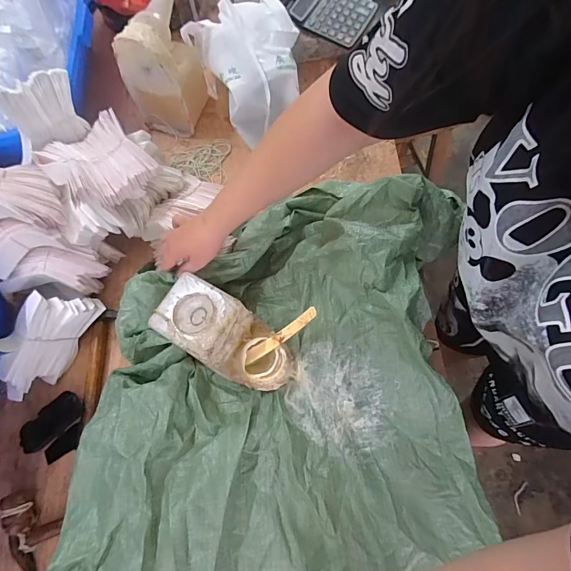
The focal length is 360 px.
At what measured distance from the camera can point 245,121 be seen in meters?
0.710

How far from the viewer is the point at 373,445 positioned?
0.549 metres

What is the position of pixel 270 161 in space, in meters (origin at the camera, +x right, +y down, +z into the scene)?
(-0.019, -0.149, 0.442)

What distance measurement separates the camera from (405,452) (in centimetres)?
54.6

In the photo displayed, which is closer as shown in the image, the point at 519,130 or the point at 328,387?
the point at 519,130

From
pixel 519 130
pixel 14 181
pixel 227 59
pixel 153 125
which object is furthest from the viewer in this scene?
pixel 153 125

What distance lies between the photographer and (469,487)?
0.525 metres

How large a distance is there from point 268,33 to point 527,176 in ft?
2.037

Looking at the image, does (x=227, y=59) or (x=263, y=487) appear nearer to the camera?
(x=263, y=487)

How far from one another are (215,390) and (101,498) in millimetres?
212

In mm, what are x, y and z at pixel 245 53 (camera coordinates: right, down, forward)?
(-76, -442, 704)

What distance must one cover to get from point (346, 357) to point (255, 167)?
310mm

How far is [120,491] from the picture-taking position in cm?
46.7

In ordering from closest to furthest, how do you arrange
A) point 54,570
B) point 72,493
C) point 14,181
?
point 54,570
point 72,493
point 14,181

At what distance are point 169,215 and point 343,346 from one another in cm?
37.0

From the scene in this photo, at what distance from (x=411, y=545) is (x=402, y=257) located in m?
0.401

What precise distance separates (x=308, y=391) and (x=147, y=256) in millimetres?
395

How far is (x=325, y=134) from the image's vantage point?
412 mm

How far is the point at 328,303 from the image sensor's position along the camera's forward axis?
22.16 inches

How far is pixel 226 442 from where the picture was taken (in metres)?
0.525

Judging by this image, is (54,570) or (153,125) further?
(153,125)

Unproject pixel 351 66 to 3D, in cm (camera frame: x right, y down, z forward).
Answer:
(6.1, -20.3, 34.4)

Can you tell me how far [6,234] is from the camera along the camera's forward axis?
559 millimetres
